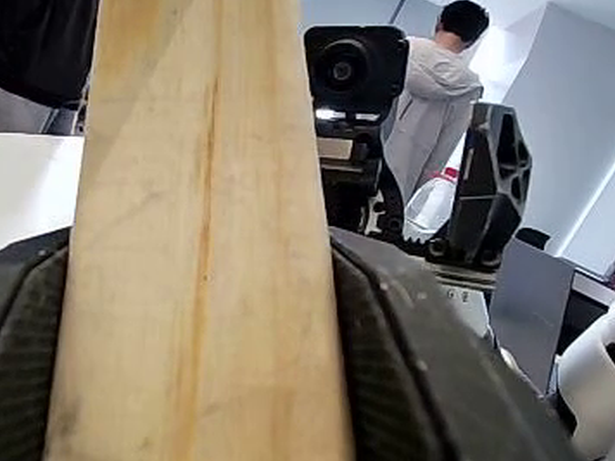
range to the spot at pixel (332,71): 229mm
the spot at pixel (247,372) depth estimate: 71mm
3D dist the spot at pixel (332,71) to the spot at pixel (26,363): 195mm
